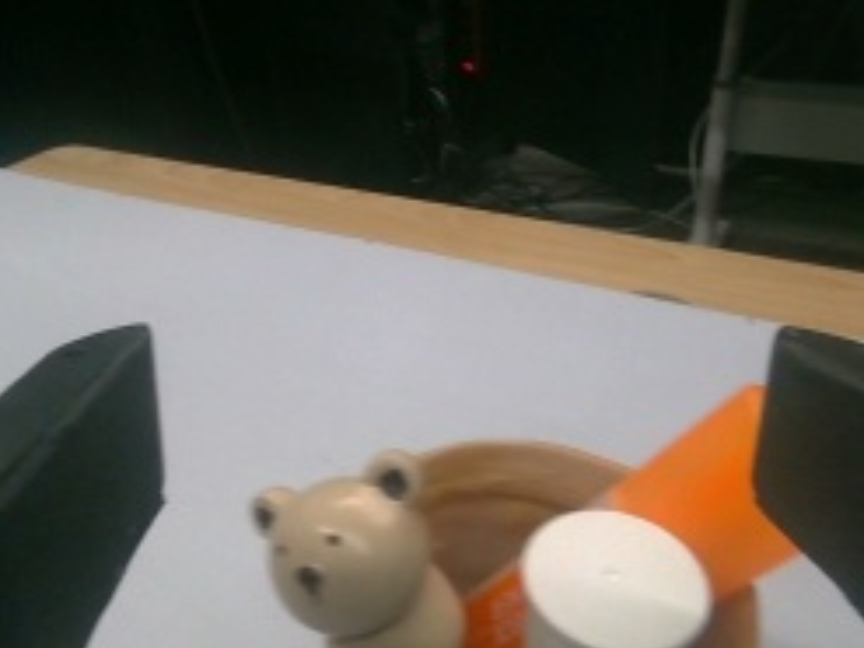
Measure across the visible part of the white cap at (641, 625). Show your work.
Physical size ≈ 2.5 cm
Edges: (526, 625), (704, 625)
Size in pixels = 704 - 526 = 178 px
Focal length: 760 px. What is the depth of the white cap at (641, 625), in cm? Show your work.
Distance = focal length * physical size / size in pixels = 760 * 2.5 / 178 = 10.7 cm
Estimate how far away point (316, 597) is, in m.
0.12
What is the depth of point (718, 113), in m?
1.53
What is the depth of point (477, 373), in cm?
32.0
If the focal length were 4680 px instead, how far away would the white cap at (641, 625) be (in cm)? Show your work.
Distance = focal length * physical size / size in pixels = 4680 * 2.5 / 178 = 65.7 cm
